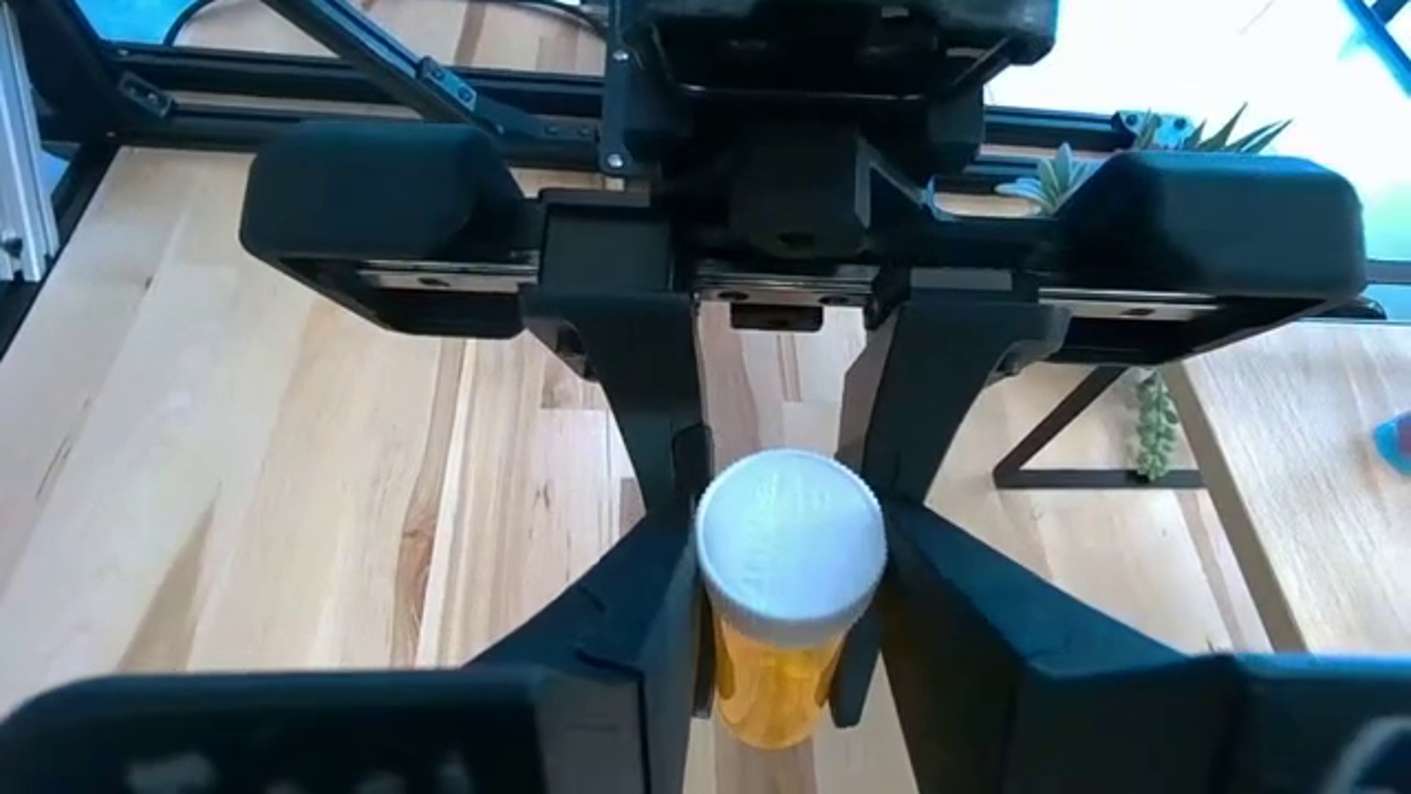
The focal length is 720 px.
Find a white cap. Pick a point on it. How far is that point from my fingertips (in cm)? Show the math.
Where the fingertips would meet: at (789, 519), depth ≈ 10.9 cm
White cap: at (790, 530), depth ≈ 9.5 cm
Ahead = object depth - fingertip depth = 9.5 - 10.9 = -1.4 cm
Right of the fingertips ≈ -0.1 cm
Down from the fingertips ≈ -0.1 cm
Straight-line distance = √(ahead² + right² + down²) = √((-1.4)² + (-0.1)² + (-0.1)²) = 1.4 cm
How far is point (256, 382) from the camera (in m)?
0.373
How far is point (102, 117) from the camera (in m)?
0.420
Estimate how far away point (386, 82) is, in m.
0.412
